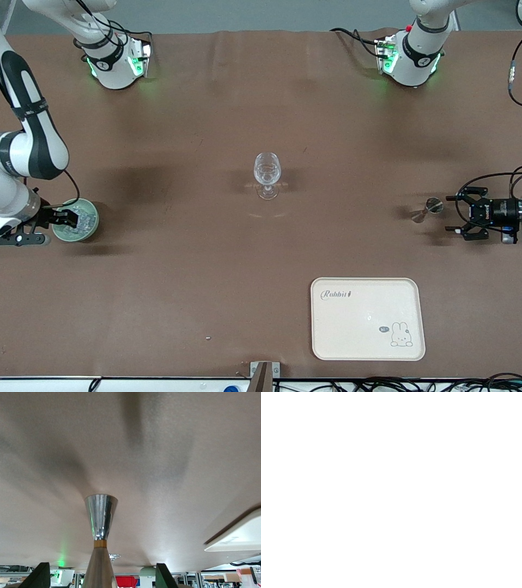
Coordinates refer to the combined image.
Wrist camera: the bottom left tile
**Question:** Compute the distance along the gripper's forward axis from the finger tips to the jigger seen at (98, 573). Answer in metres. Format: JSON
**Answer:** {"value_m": 0.006}

